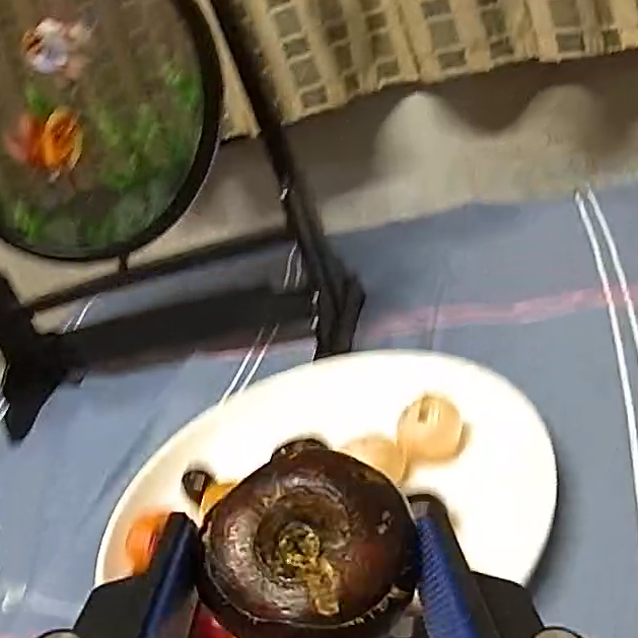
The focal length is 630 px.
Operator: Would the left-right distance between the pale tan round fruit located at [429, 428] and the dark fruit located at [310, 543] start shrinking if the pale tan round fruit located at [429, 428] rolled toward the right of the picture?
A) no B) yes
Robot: A
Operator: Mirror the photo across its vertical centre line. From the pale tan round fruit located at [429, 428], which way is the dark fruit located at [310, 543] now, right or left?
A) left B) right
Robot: B
